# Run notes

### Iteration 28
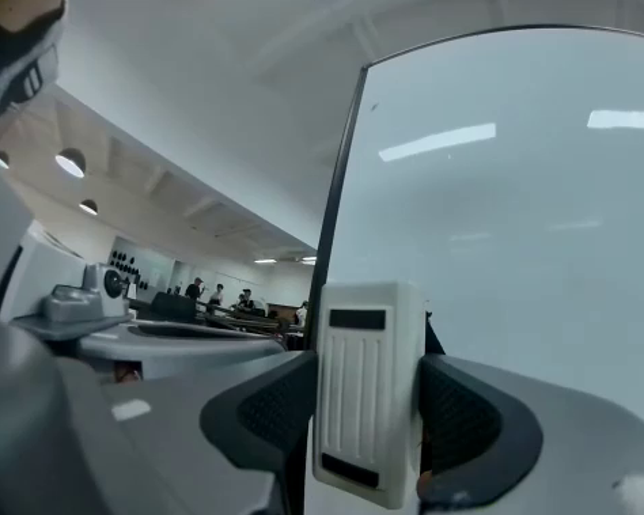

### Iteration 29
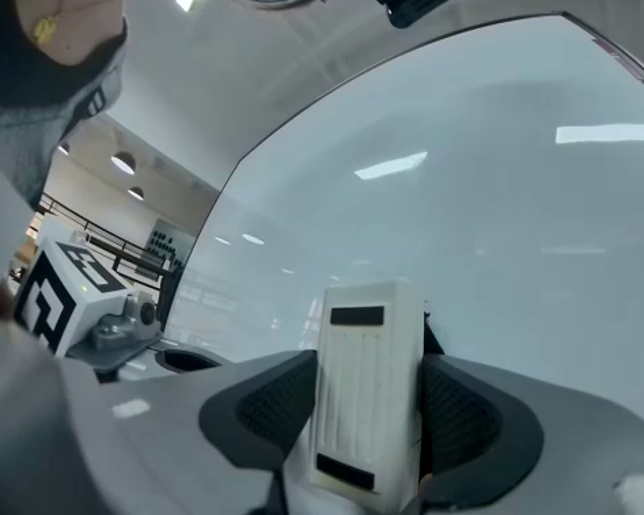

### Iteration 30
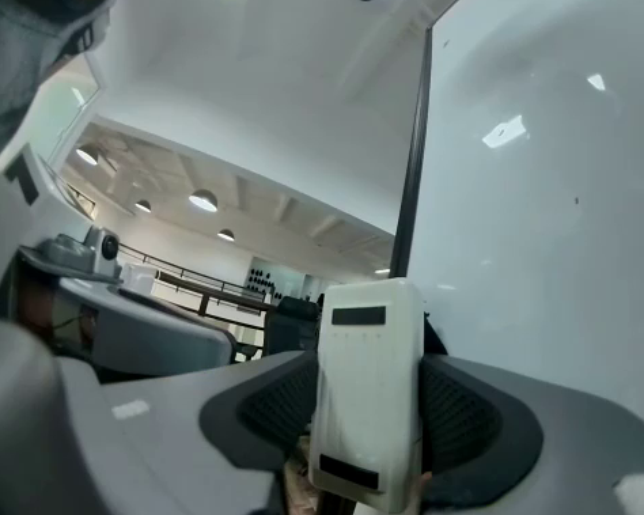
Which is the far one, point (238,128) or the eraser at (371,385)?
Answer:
point (238,128)
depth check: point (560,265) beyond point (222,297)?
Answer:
Nope
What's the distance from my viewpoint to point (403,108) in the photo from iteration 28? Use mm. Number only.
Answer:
282
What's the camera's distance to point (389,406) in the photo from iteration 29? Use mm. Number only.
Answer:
73
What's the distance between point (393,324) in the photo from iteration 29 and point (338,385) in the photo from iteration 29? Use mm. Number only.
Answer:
40
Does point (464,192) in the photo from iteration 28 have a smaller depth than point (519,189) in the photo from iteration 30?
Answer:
Nope
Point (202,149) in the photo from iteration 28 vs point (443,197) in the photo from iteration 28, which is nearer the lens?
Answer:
point (443,197) in the photo from iteration 28
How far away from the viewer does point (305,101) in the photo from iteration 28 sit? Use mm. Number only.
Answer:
2636
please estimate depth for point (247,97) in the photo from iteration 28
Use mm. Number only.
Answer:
2388
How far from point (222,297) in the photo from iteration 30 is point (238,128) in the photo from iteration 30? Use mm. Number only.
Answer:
1898
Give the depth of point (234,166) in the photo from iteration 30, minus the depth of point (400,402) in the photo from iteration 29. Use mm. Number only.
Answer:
2069
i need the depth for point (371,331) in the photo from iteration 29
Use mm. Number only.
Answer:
91
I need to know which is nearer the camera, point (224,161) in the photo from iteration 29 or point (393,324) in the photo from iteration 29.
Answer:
point (393,324) in the photo from iteration 29
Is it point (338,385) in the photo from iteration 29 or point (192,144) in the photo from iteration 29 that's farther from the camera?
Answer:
point (192,144) in the photo from iteration 29
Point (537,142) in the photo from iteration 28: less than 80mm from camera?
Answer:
Nope
